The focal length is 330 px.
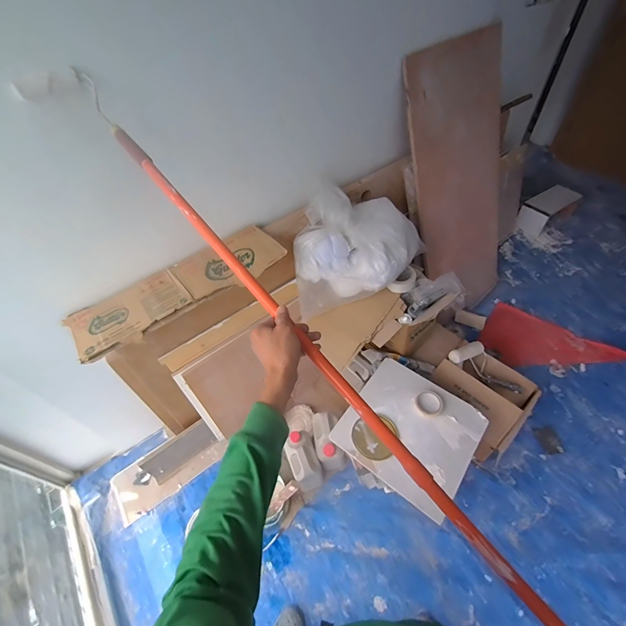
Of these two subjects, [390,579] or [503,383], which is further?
[503,383]

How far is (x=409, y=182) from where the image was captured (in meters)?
1.482

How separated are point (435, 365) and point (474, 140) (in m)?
1.065

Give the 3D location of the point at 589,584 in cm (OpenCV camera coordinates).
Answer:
(95.8, 93.8, 120.2)

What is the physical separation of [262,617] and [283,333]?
4.117 feet

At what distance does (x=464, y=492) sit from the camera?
137.0cm

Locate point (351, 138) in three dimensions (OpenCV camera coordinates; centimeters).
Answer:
(14.9, -68.9, 130.7)

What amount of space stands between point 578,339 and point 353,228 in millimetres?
1475

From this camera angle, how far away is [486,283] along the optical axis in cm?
206.8

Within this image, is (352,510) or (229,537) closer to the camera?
(229,537)

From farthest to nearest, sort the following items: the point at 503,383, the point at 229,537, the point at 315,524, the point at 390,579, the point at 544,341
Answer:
the point at 544,341
the point at 503,383
the point at 315,524
the point at 390,579
the point at 229,537

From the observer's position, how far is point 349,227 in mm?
1212

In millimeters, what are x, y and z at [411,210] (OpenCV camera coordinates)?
(456, -480, 1556)

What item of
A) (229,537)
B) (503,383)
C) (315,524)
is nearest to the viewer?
(229,537)

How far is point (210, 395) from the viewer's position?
1379 mm

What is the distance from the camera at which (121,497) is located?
1.440m

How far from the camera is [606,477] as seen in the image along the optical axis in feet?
4.635

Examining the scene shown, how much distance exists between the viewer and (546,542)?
127.6cm

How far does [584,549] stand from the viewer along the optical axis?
1.266 m

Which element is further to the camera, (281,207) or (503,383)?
(503,383)

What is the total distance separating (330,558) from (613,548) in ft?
3.392

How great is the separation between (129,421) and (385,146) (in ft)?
5.299

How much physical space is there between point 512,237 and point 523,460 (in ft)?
5.143
